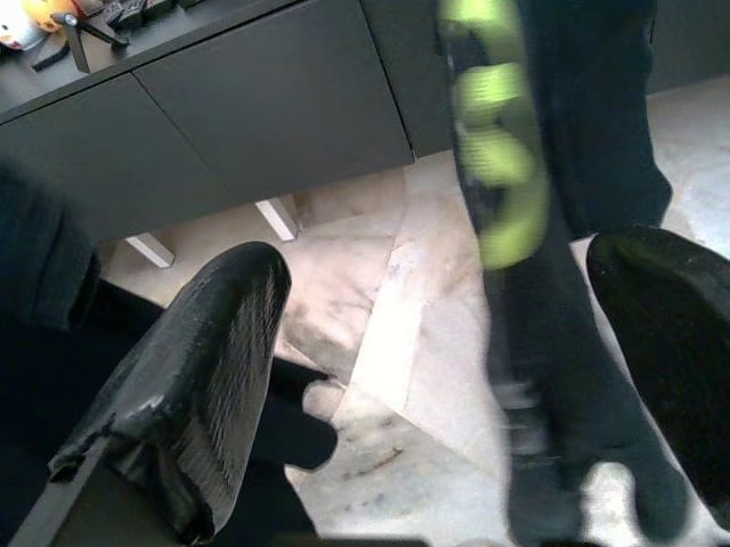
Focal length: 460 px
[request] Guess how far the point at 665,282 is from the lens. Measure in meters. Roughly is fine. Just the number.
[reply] 0.08
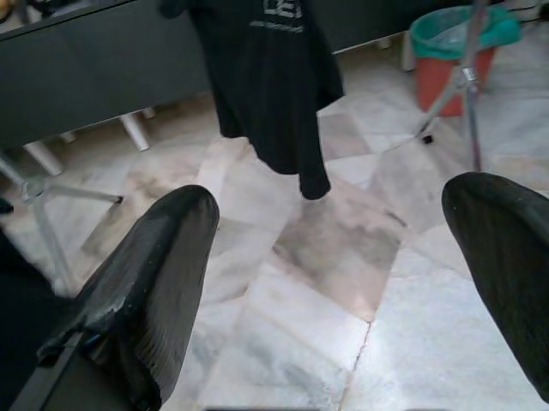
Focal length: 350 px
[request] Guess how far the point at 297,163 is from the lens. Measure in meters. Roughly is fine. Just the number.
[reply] 0.76
